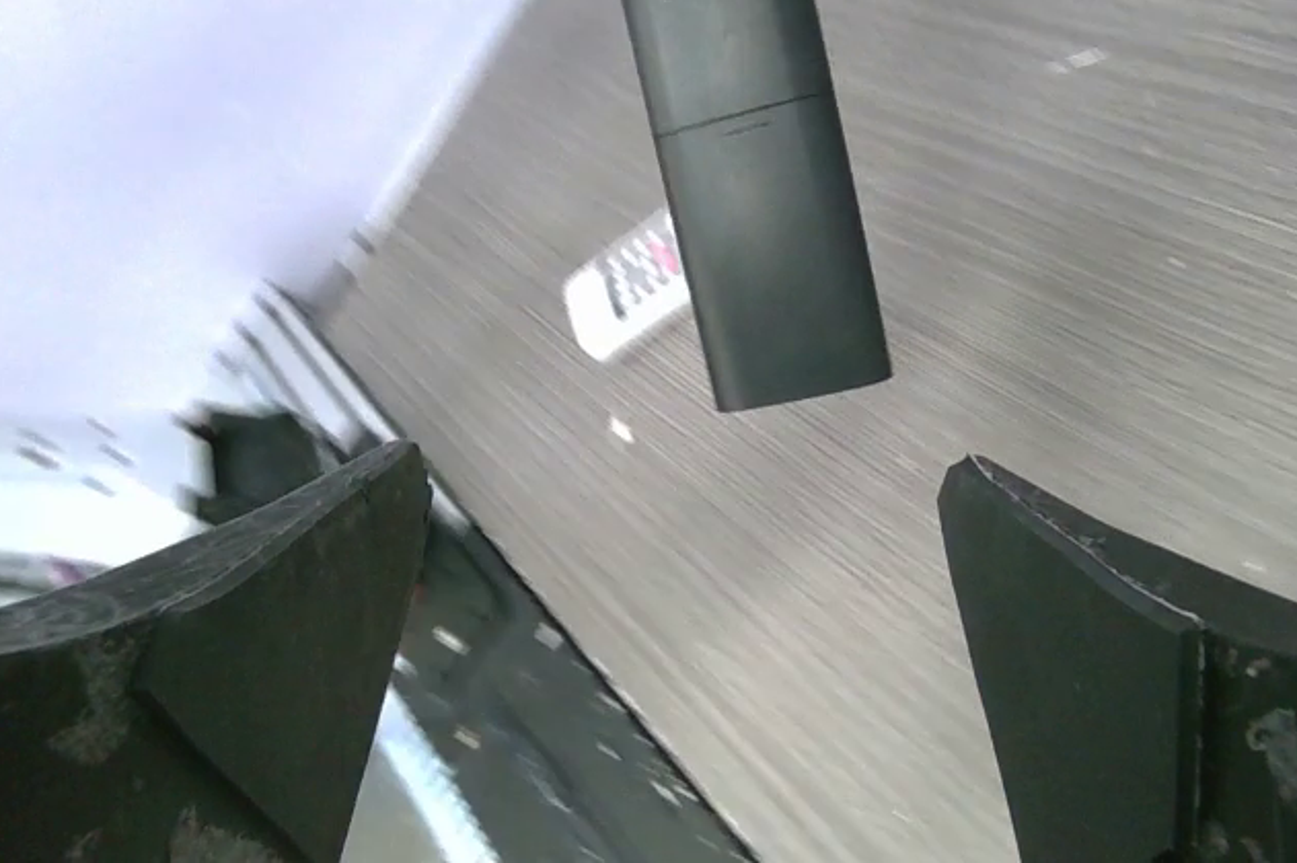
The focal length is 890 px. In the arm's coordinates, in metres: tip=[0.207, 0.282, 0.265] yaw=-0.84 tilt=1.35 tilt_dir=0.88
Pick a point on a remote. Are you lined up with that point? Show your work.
Remote: pixel (625, 292)
Going straight down, the gripper lands at: (1052, 643)
Error right in the picture ≈ -0.196 m
Error up in the picture ≈ 0.202 m
Picture right, in the arm's axes = (cos(yaw), sin(yaw)) = (cos(-0.84), sin(-0.84)) = (0.667, -0.745)
Picture up, in the arm's axes = (-sin(yaw), cos(yaw)) = (0.745, 0.667)
Move = error right · picture right + error up · picture up = -0.196 · (0.667, -0.745) + 0.202 · (0.745, 0.667) = (0.020, 0.281) m
Target = tip + move = (0.207, 0.282) + (0.020, 0.281) = (0.227, 0.563) m
Distance to move = √(0.020² + 0.281²) = 0.282 m
Lined up (within 0.02 m)? 0.282 ≥ 0.02, so no
